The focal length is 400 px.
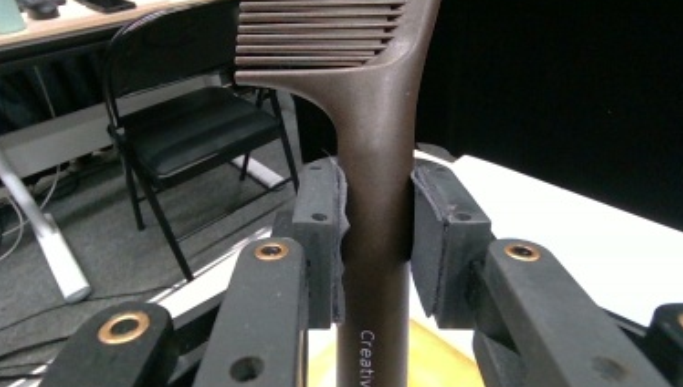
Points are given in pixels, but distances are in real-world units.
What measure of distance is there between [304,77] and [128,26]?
2.734 feet

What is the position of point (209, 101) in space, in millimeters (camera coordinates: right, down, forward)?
(-429, -299, 1288)

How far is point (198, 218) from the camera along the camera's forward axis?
148.7cm

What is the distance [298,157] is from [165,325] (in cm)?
175.3

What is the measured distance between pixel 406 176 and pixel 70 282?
4.727 feet

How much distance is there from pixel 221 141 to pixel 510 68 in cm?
81.3

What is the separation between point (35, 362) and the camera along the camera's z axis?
1.061 metres

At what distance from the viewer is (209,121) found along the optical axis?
3.836ft

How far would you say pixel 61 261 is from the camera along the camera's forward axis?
51.18 inches

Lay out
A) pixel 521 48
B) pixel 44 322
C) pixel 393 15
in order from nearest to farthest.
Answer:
pixel 393 15 → pixel 521 48 → pixel 44 322

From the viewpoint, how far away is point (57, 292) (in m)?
1.245

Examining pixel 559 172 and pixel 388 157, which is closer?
pixel 388 157

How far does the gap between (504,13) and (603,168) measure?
18.73 inches

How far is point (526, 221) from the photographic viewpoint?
0.417 metres

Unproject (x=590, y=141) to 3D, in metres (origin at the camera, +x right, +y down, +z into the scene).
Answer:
(0.632, -0.132, 0.989)

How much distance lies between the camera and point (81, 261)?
53.19 inches

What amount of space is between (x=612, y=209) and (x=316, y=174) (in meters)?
0.446

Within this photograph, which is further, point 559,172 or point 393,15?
point 559,172

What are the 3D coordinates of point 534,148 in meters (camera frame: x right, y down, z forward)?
(0.547, -0.127, 1.113)

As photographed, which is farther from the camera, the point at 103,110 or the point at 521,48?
the point at 103,110

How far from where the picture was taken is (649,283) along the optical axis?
0.344 m

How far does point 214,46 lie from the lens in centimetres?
95.0

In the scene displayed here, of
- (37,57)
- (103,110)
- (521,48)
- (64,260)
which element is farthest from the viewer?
(103,110)
